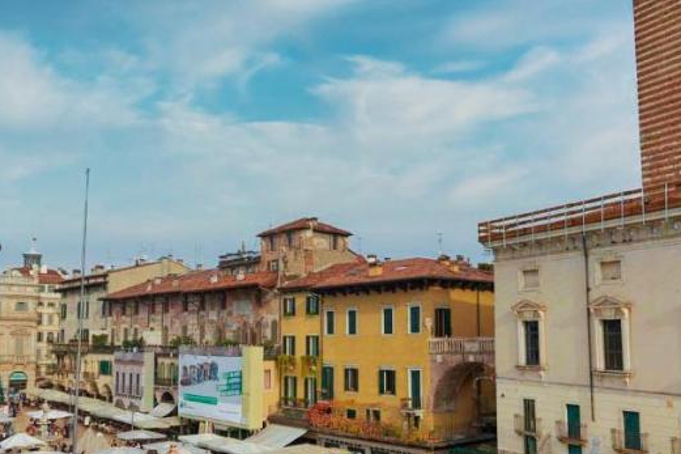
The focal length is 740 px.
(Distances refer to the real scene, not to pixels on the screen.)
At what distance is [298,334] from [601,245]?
742 inches

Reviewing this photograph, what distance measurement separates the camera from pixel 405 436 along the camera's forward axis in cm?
3217

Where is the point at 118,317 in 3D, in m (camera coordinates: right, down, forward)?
(-17.18, 7.09, 55.66)

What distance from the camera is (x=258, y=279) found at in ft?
140

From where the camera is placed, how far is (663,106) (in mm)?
25428

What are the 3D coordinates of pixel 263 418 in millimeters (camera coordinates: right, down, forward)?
(-4298, 10520, 39462)

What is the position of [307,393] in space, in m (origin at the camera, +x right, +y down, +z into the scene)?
(-1.82, 8.87, 38.36)

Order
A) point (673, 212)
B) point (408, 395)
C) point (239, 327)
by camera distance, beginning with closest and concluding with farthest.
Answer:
point (673, 212)
point (408, 395)
point (239, 327)

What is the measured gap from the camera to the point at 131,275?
6065 cm

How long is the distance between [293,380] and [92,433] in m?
10.8

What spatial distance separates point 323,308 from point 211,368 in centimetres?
823

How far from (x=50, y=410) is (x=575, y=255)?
4367 centimetres

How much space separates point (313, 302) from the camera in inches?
1541

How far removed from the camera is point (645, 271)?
23954mm

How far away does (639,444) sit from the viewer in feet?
76.3

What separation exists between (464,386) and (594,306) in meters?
10.1

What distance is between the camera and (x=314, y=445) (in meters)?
34.5

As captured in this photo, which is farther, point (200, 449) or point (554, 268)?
point (200, 449)

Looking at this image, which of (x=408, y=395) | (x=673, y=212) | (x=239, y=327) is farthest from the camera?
(x=239, y=327)

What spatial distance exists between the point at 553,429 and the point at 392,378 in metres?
9.52

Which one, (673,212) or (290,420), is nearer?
(673,212)

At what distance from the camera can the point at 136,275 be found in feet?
200
